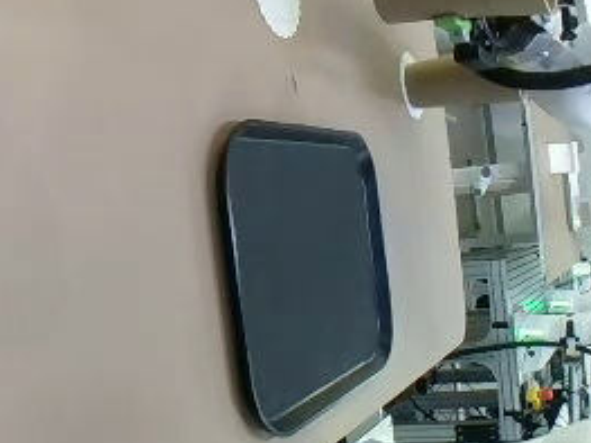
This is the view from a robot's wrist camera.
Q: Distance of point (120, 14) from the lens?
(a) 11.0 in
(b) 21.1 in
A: (b) 21.1 in
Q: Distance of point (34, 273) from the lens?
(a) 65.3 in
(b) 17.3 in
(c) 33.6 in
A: (b) 17.3 in
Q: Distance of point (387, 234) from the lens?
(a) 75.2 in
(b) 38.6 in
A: (b) 38.6 in
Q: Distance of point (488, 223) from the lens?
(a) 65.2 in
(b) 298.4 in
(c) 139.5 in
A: (c) 139.5 in
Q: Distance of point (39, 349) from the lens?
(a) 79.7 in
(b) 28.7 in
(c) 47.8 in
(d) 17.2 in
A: (d) 17.2 in
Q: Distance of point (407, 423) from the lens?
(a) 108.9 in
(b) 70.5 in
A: (a) 108.9 in
